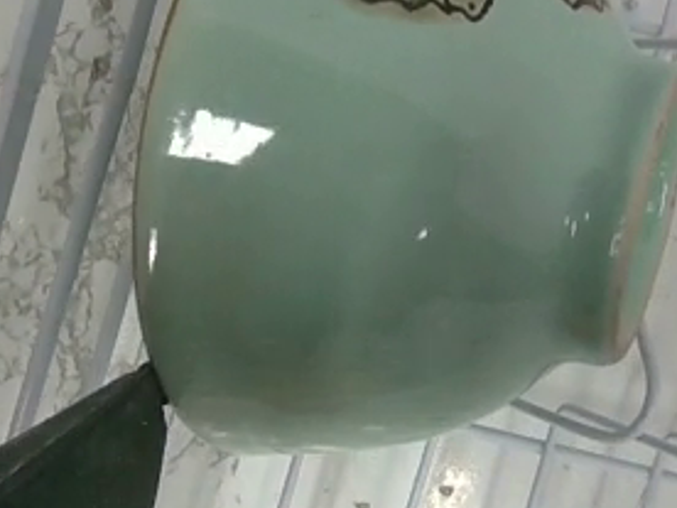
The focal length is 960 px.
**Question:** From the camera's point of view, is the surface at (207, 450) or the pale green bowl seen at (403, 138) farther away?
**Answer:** The surface at (207, 450)

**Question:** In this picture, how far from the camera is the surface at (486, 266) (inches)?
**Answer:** 5.2 inches

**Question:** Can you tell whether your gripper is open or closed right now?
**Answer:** Can't tell; only one finger is clearly visible.

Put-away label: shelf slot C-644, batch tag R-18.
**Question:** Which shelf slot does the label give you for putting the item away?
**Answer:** C-644

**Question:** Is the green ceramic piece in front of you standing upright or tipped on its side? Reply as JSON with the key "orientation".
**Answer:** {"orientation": "on its side"}

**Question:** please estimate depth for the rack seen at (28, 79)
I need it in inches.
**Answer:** 10.2 inches

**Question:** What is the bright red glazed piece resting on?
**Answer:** It's pale green, not red; it's on a wire rack.

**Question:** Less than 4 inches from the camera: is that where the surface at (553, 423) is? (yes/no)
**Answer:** No

